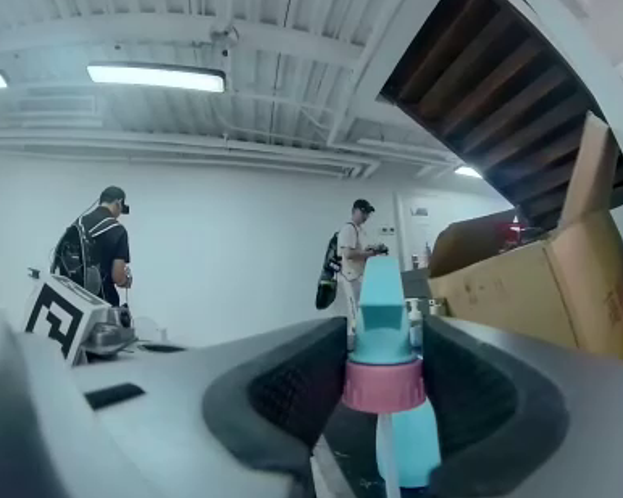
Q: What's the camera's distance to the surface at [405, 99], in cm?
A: 180 cm
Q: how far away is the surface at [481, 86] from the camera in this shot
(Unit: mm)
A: 1281 mm
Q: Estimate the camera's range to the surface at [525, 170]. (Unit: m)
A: 1.58 m
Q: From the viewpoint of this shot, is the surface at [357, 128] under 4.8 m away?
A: Yes
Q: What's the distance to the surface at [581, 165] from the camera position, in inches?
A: 10 in
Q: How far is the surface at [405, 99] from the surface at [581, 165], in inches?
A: 79 in
